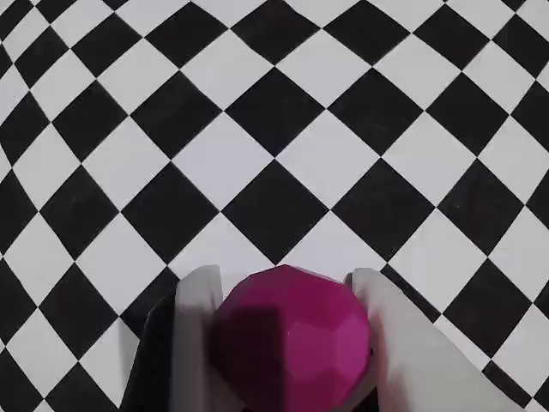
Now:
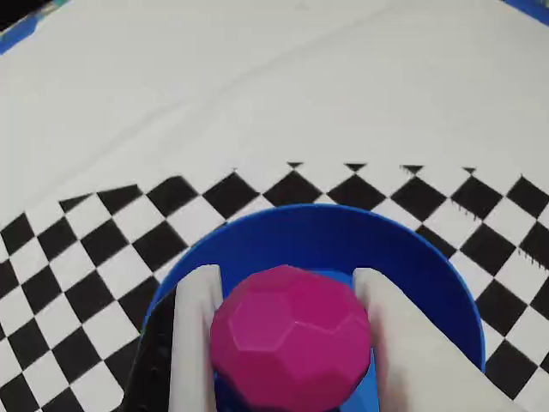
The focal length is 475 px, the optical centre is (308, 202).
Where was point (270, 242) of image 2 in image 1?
out of view
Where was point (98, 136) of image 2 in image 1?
out of view
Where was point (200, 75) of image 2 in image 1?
out of view
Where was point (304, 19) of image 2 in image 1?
out of view
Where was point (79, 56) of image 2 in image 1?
out of view
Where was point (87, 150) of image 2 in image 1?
out of view
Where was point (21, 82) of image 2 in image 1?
out of view
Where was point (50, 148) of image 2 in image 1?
out of view
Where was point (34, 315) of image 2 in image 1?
out of view
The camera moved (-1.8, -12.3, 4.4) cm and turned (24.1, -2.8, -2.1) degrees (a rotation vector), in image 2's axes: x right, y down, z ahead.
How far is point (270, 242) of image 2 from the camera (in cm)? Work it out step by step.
Same point in image 1: out of view, so can't triangulate
Depth ~ 16.7 cm
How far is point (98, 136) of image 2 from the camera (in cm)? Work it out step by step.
Same point in image 1: out of view, so can't triangulate
Depth ~ 23.9 cm
